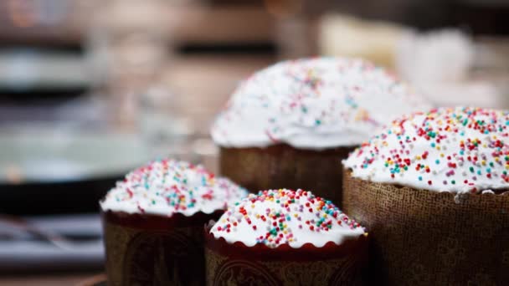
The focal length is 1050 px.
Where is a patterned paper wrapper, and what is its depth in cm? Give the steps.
Pixel: (286, 169)
Edge pixels: (219, 164), (341, 176)
Apparent span = sqrt((341 - 219)^2 + (176 - 164)^2) = 123 px
True span ≈ 6.7 cm
Depth = focal length * true span / apparent span = 1050 * 6.7 / 123 = 57.2 cm
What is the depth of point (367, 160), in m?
0.519
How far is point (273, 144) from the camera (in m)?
0.572
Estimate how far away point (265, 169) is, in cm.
58.0
